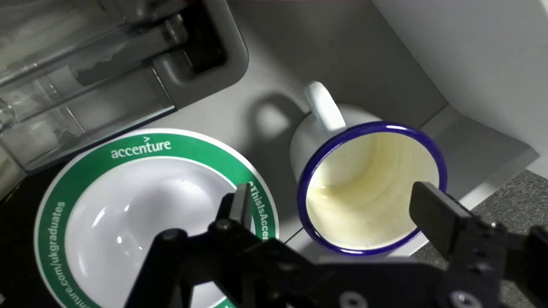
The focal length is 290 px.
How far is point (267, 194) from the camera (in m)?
0.22
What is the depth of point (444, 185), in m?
0.18
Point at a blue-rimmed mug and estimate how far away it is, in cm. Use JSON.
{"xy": [363, 188], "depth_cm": 24.6}
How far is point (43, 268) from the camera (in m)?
0.20
